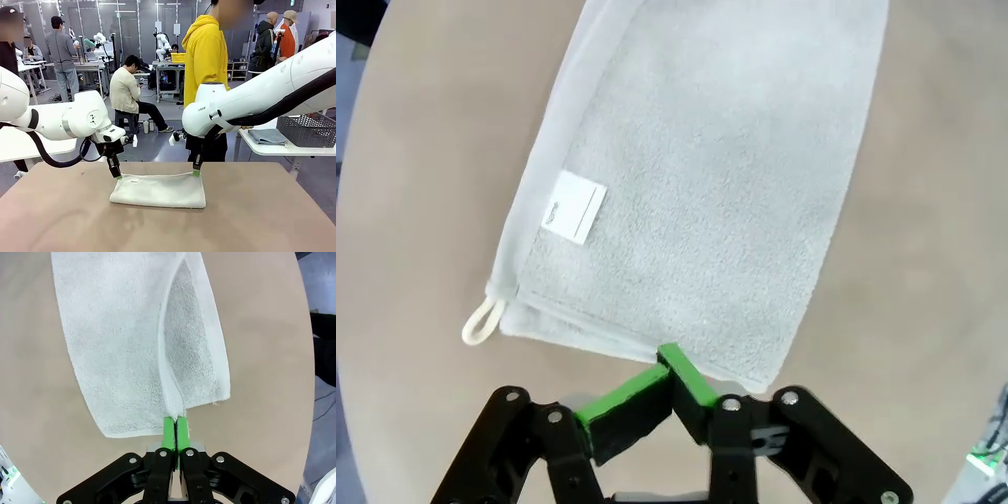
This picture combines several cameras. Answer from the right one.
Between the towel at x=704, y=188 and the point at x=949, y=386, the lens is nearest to the towel at x=704, y=188.
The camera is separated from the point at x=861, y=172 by 21 cm.
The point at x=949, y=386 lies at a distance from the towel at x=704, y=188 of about 27 cm.
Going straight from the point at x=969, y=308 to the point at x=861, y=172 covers 16 cm.
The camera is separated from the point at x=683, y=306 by 21 cm.
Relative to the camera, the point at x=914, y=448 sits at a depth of 26 cm.
